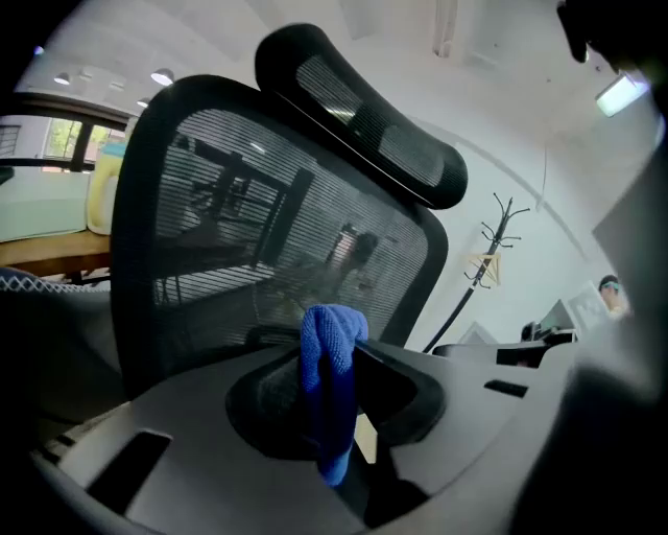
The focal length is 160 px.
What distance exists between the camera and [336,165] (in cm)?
18.2

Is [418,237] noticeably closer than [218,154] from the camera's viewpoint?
No

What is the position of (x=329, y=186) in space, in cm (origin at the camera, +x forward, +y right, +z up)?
(18.6, -0.4, 9.8)

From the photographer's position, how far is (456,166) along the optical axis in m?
0.209

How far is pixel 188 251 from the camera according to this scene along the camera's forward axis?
0.125 m

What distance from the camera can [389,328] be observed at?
1.010 ft

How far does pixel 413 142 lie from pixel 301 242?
0.822 ft

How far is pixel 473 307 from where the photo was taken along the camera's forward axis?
110.5cm

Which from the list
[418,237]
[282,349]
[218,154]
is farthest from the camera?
[418,237]

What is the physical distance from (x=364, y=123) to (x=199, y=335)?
339 millimetres

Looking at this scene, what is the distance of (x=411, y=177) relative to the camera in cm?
21.7

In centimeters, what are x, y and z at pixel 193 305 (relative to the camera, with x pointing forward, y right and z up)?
(13.4, -14.8, -4.4)

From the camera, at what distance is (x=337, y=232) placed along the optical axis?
0.206 m

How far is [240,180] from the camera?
0.450 feet

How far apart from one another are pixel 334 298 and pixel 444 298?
4.486ft

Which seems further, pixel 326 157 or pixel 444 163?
pixel 444 163

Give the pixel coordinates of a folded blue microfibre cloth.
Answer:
[330,387]

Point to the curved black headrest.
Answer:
[365, 114]

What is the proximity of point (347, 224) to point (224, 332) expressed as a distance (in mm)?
207
